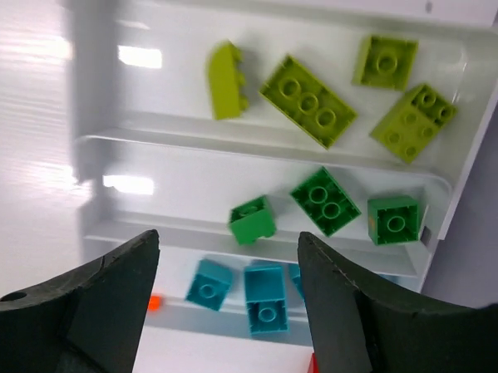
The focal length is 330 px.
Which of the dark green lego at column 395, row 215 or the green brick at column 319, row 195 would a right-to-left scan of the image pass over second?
the green brick
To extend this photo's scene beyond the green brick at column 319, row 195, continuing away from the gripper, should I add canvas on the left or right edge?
right
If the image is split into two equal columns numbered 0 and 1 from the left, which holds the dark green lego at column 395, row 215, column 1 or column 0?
column 1
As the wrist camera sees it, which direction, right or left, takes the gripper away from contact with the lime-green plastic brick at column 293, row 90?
left
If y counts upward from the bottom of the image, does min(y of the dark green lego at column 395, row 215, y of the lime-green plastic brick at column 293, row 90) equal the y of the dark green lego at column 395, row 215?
yes
